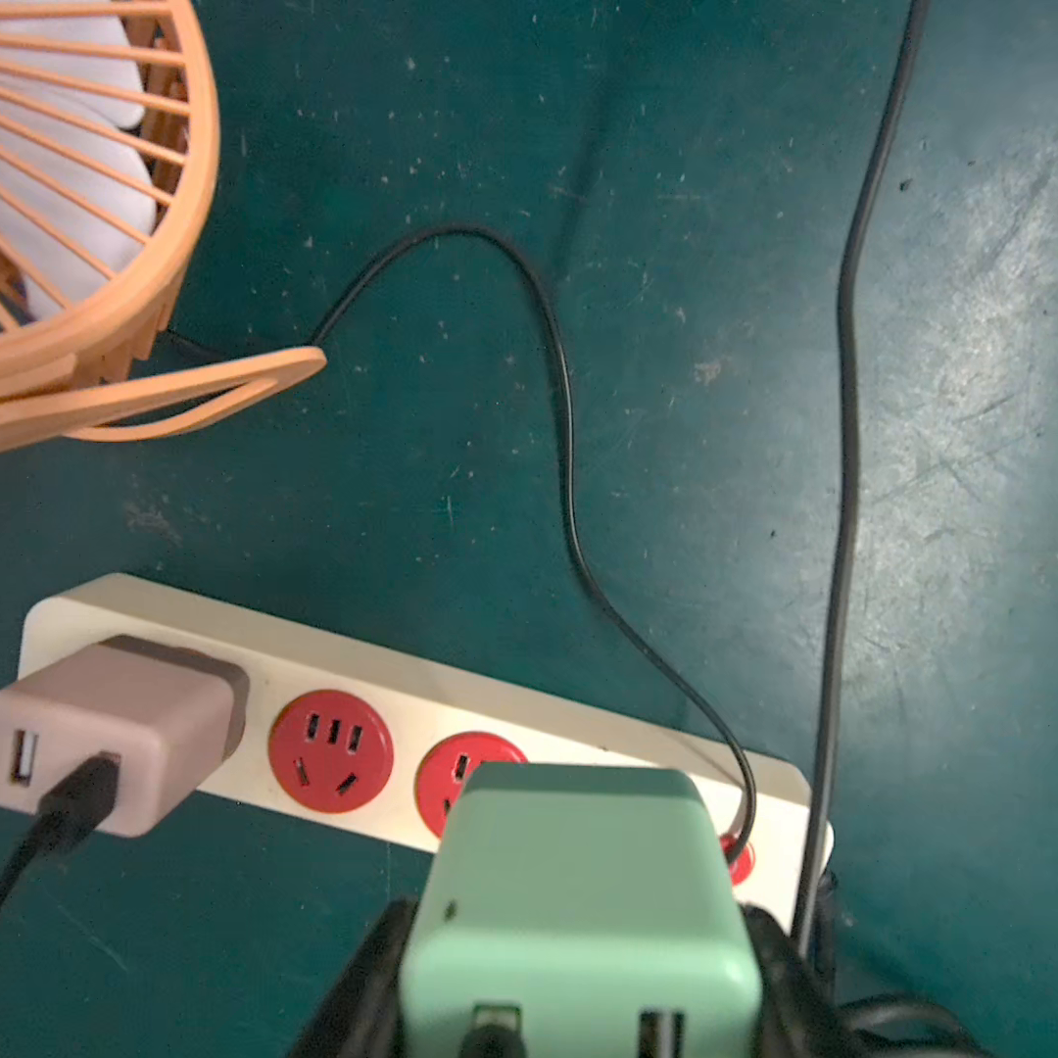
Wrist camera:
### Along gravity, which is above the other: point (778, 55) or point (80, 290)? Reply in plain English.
Point (80, 290) is higher.

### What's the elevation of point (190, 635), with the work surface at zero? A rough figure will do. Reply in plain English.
Its height is 3 cm.

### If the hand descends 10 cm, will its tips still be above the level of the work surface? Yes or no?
yes

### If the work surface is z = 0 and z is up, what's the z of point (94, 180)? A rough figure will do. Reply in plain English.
Its height is 7 cm.

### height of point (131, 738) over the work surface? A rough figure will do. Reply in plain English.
It's 7 cm up.

